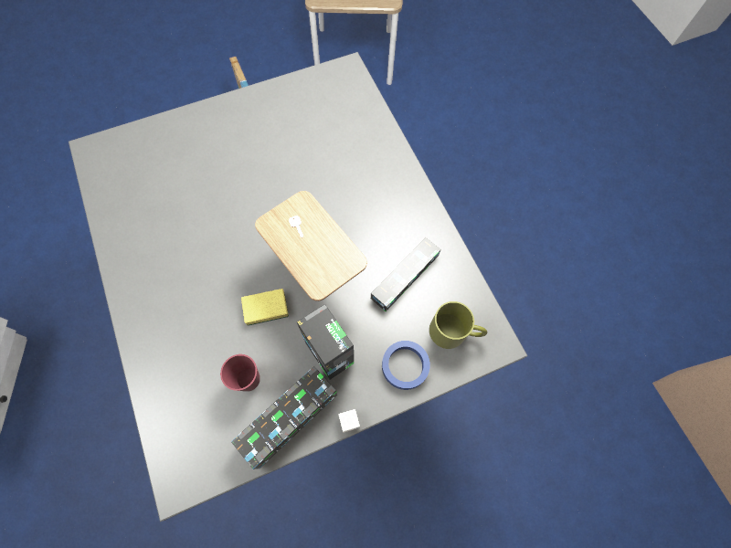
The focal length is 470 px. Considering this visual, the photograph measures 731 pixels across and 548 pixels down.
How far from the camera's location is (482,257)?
2.168m

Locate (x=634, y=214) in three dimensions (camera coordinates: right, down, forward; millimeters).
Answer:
(1294, -288, 2266)

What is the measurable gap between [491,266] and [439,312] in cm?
118.6

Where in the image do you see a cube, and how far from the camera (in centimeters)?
(349,420), 95.8 centimeters

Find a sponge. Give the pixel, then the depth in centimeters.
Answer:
[264, 307], 105.5 centimeters

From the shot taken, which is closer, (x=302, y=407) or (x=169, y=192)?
(x=302, y=407)

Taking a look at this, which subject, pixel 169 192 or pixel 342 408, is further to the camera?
pixel 169 192

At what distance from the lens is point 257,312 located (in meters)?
1.050

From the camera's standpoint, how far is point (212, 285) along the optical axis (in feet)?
3.610

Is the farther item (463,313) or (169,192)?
(169,192)

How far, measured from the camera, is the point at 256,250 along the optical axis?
1.135 m

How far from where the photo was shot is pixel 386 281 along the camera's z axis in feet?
3.513

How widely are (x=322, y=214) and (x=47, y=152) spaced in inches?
81.62

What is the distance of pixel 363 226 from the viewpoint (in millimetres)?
1164

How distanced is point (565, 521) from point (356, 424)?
1.278 meters

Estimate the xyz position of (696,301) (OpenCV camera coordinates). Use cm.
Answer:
(147.9, 12.4, 210.4)

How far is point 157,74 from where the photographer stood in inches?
99.95

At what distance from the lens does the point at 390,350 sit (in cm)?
102.6

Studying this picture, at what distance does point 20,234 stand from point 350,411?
2.025m

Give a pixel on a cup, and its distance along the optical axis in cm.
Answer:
[239, 374], 102.1 cm
